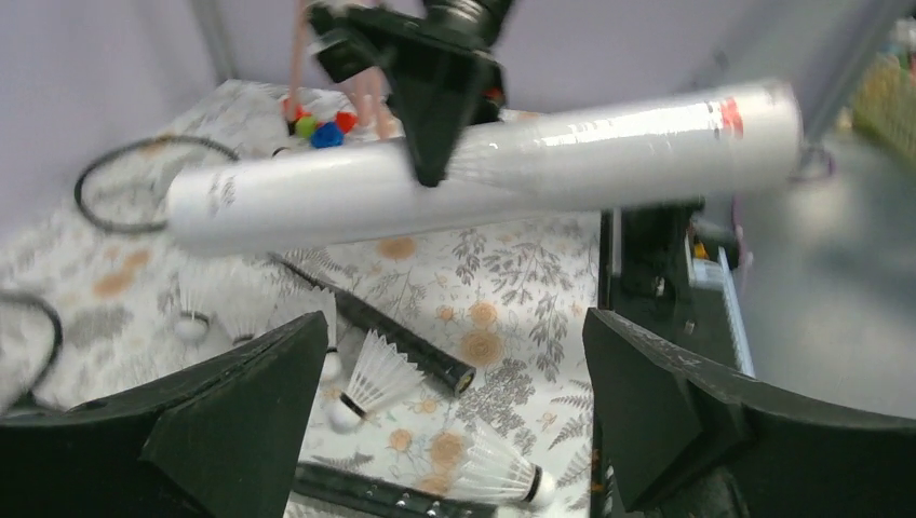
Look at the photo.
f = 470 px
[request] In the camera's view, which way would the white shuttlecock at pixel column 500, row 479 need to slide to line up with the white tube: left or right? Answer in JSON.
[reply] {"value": "right"}
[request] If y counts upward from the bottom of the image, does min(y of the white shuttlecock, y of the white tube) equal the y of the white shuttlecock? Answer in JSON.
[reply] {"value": "yes"}
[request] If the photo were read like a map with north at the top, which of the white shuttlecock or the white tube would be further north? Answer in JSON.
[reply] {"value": "the white tube"}
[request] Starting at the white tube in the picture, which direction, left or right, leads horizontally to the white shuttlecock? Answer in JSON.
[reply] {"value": "left"}
